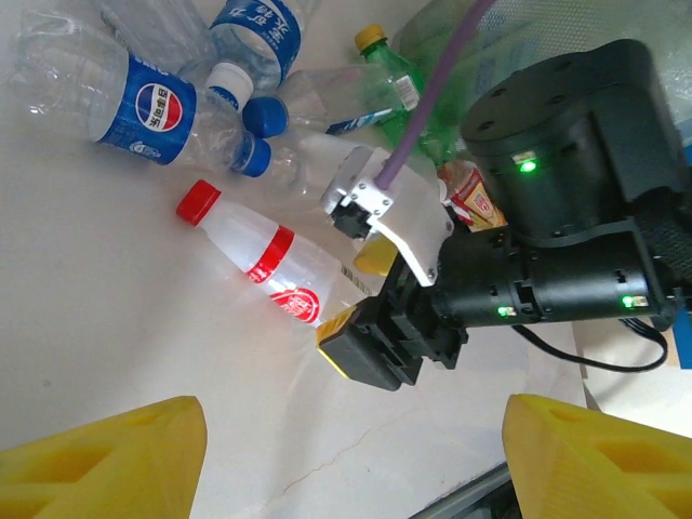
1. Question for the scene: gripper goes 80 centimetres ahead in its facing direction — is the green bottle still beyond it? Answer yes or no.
No.
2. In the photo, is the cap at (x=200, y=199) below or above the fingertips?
In the photo, the cap at (x=200, y=199) is above the fingertips.
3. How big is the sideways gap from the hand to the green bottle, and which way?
Close to 9.2 centimetres to the right.
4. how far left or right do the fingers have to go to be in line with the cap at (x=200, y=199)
Looks like 9.9 centimetres to the left.
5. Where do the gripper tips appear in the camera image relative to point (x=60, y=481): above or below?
The gripper tips appear above point (x=60, y=481) in the camera image.
